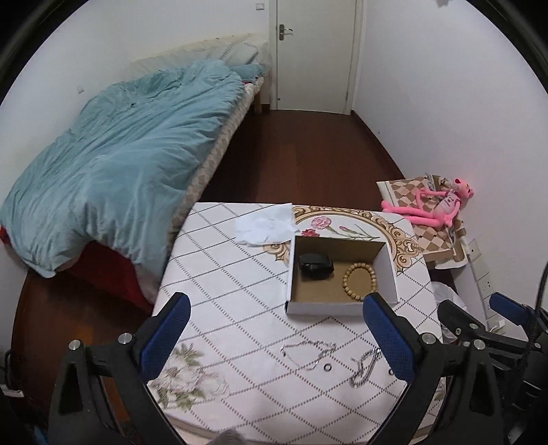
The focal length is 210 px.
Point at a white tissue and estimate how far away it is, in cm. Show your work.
Location: (271, 224)
Opposite edges: (235, 232), (294, 221)
Apparent size = √((294 − 235)² + (232 − 221)²) = 60 px
Actual size ≈ 13.1 cm
Distance = focal length × actual size ÷ apparent size = 210 × 13.1 ÷ 60 = 45.9 cm
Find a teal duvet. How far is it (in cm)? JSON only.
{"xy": [113, 179], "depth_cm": 33.6}
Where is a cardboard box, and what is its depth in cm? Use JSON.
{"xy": [318, 292], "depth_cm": 36.4}
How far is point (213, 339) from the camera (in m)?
0.310
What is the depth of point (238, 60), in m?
1.488
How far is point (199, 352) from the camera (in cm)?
29.4
